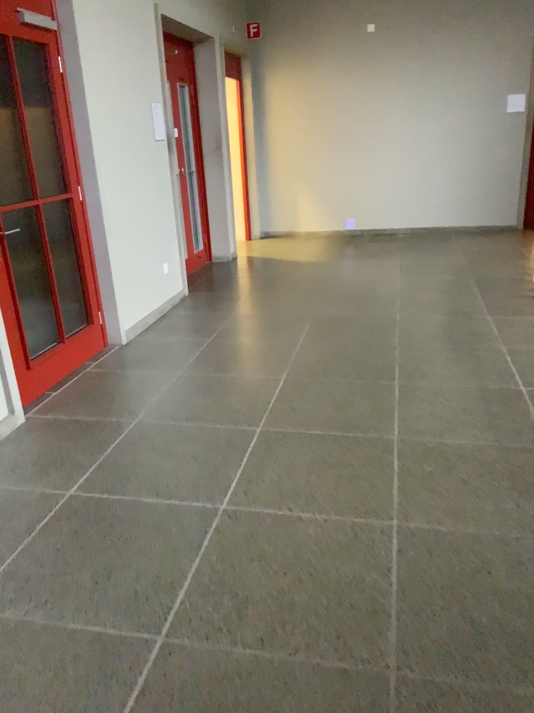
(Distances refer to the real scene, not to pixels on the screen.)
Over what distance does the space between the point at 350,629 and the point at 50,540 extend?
1.19 meters

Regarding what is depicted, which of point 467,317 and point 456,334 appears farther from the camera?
point 467,317

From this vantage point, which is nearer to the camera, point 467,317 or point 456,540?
point 456,540

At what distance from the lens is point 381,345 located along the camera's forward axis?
4.09 meters

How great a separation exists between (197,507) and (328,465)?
63cm

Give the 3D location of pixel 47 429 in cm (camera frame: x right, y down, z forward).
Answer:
(-116, 42, 312)

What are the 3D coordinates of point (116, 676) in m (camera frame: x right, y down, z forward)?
(-0.42, 0.92, 1.66)

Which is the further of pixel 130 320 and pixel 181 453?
pixel 130 320

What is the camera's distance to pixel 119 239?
170 inches

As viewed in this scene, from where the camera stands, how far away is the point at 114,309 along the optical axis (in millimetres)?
4273

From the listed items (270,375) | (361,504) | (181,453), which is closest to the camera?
(361,504)

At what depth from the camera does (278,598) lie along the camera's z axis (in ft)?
6.28

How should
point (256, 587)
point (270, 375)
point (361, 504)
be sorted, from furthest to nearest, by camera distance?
point (270, 375) → point (361, 504) → point (256, 587)

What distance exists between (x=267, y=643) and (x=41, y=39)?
3.47m

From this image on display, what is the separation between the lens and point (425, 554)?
209 centimetres

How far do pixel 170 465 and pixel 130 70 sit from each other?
3207 mm

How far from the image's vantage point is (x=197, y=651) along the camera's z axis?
1732 millimetres

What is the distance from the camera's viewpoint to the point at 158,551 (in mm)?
2160

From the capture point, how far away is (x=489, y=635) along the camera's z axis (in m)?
1.74

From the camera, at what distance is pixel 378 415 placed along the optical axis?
3111 millimetres

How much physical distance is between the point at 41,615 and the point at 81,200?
280cm

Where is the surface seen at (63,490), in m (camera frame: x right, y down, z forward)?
(-0.88, 0.62, 2.57)

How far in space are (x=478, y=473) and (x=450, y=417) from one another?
525mm
